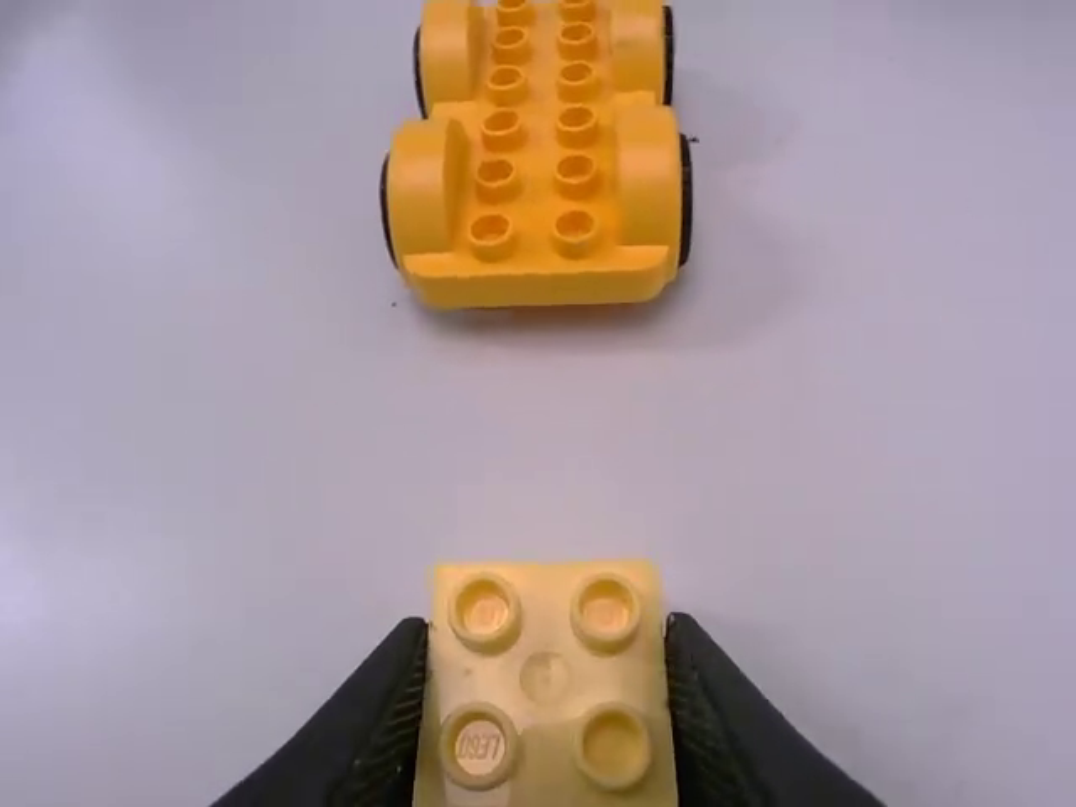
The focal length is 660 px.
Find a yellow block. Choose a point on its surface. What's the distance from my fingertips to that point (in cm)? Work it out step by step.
Where the fingertips would meet: at (544, 653), depth ≈ 9.5 cm
Yellow block: at (547, 696), depth ≈ 8.5 cm
Ahead = object depth - fingertip depth = 8.5 - 9.5 = -1.0 cm
Right of the fingertips ≈ 0.0 cm
Down from the fingertips ≈ 0.2 cm
Straight-line distance = √(ahead² + right² + down²) = √((-1.0)² + 0.0² + 0.2²) = 1.0 cm
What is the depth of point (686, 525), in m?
0.116
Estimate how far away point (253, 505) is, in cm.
12.5
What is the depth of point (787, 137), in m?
0.166
